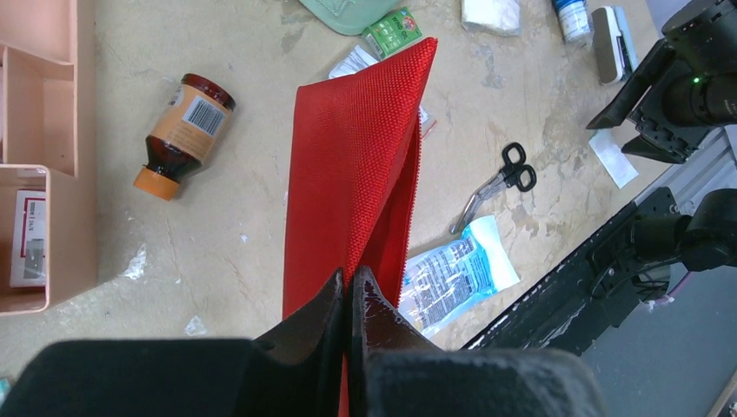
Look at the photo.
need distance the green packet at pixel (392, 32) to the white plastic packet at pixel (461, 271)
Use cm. About 25.9 cm.
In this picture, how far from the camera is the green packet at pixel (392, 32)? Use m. About 0.381 m.
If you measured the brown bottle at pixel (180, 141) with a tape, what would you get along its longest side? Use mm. About 97 mm.
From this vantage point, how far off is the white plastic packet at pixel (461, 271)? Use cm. About 39.8 cm.
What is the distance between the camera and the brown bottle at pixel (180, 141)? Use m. About 0.280 m.
